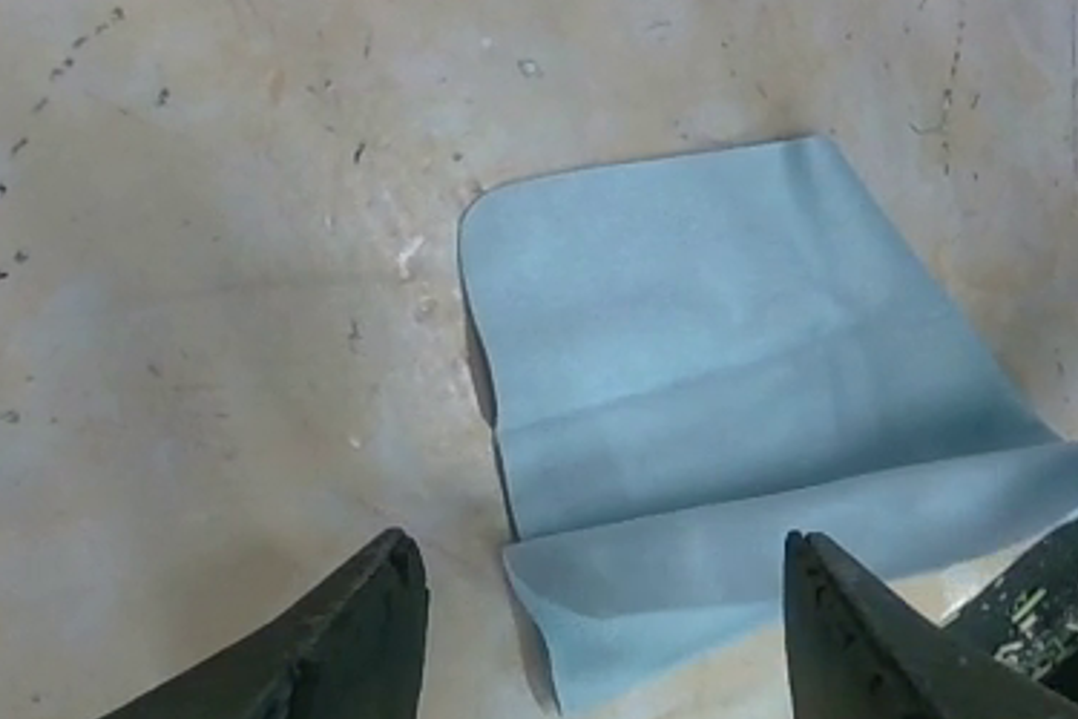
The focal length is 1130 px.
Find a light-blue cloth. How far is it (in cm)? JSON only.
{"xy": [734, 366], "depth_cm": 20.4}
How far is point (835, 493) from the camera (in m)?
0.203
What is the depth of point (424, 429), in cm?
17.6
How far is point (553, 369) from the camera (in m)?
0.187
